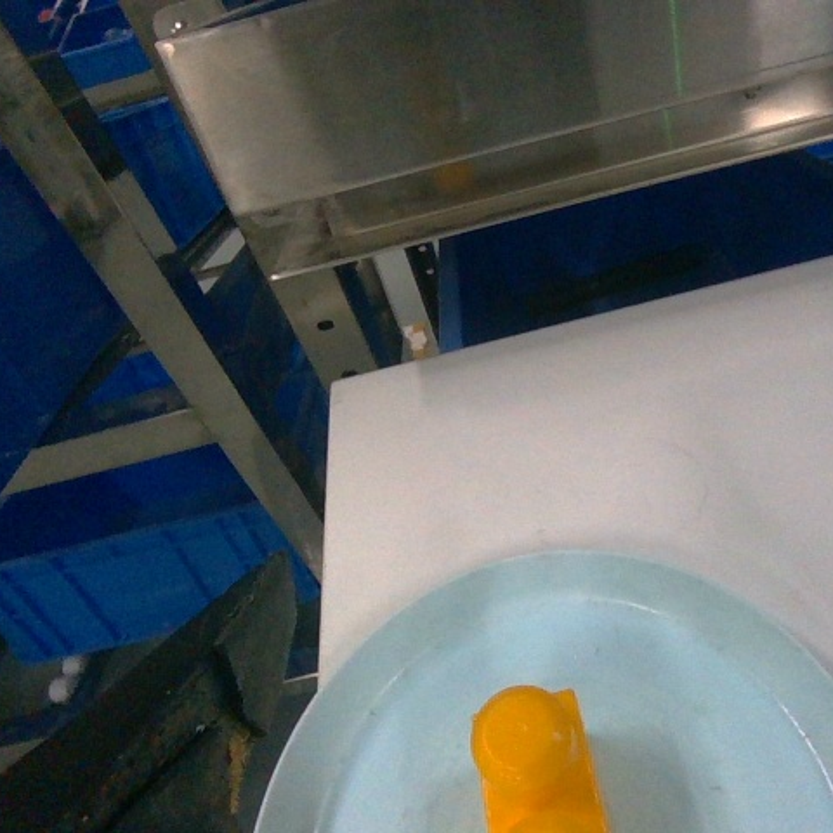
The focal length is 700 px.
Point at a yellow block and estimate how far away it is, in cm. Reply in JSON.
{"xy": [538, 764], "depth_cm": 16.5}
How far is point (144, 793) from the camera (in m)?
0.067
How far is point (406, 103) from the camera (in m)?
0.271
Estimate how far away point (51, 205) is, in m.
0.382
